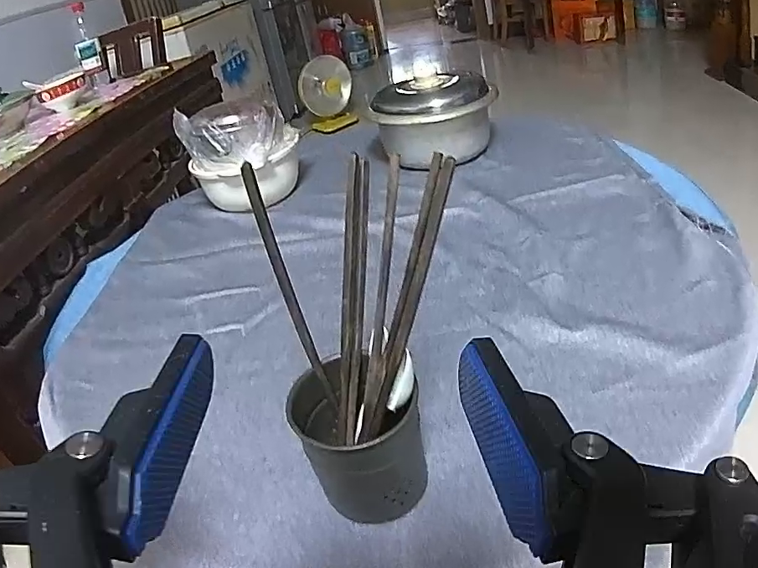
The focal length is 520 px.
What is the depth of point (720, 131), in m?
1.93
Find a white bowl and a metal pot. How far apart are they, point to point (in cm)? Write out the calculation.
White bowl: at (278, 179), depth ≈ 78.3 cm
Metal pot: at (440, 111), depth ≈ 73.2 cm
Difference across the image ≈ 25.9 cm
Depth difference = 78.3 − 73.2 = 5.1 cm
Total distance = √(difference across the image² + depth difference²) = √(25.9² + 5.1²) = 26.4 cm
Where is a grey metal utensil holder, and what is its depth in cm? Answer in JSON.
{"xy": [371, 482], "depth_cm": 27.8}
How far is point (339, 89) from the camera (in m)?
2.95
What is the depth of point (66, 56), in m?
2.07
